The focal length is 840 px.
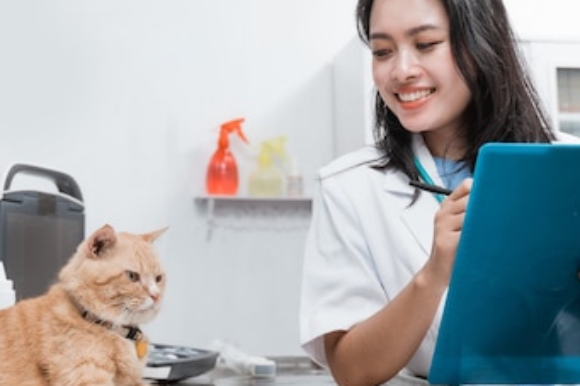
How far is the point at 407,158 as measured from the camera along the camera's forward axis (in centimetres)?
125

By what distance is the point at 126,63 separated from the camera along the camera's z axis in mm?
2829

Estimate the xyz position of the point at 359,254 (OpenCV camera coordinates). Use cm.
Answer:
(9, 8, 116)

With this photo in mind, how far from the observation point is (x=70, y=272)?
34.7 inches

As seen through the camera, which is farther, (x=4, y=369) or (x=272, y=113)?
(x=272, y=113)

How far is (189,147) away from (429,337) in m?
1.84

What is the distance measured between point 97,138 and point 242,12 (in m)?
0.67

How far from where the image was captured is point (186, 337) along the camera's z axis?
9.20 ft

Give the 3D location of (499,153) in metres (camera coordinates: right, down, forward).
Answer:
(0.18, -0.03, 0.74)

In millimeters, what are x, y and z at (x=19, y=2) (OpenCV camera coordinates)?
(-904, -636, 2753)

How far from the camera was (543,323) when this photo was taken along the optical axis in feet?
2.90

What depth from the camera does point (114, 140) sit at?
280 cm

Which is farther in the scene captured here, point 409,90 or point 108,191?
point 108,191

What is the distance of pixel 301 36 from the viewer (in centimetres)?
298

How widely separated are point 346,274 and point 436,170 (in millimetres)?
244

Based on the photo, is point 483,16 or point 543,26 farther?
point 543,26

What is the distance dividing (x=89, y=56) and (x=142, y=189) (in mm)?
482

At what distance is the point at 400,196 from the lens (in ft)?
3.96

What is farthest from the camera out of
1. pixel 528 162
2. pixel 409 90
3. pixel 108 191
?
pixel 108 191

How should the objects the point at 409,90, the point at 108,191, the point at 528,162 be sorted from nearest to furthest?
the point at 528,162 → the point at 409,90 → the point at 108,191

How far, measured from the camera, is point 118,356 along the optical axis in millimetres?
830

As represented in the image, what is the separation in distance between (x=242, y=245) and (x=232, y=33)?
2.43 feet

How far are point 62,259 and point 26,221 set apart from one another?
13cm
